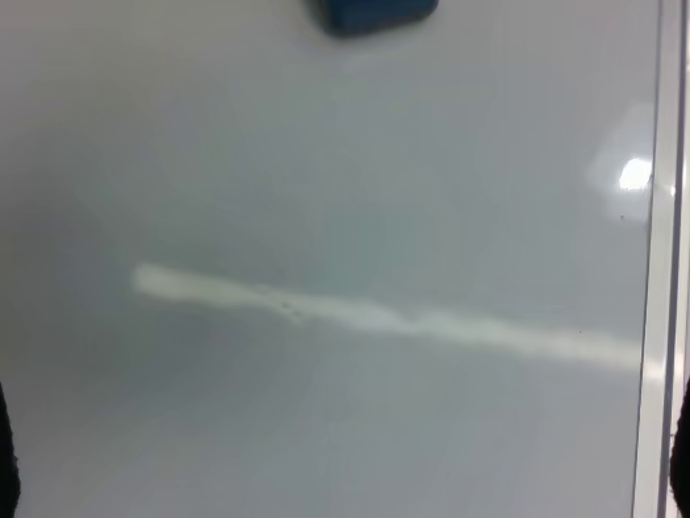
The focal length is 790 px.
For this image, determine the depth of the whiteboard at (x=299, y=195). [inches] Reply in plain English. The whiteboard at (x=299, y=195) has a depth from the camera of 13.7 in.
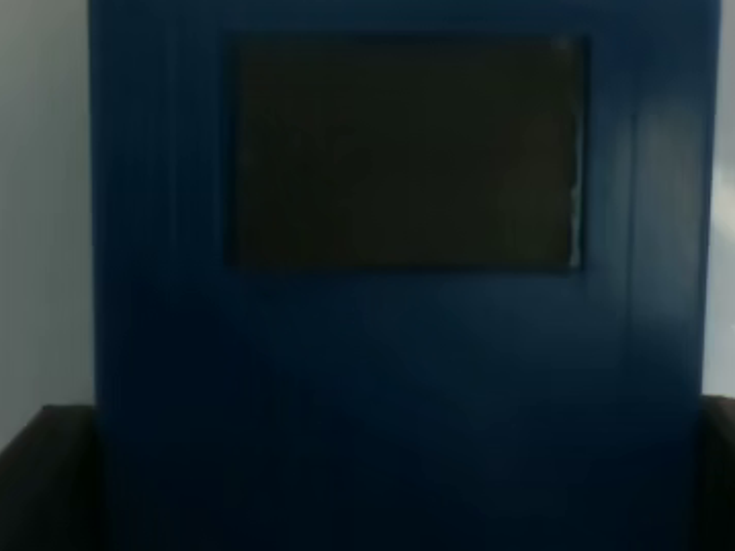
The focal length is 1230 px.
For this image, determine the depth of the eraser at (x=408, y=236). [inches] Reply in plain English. The eraser at (x=408, y=236) has a depth from the camera of 4.2 in.
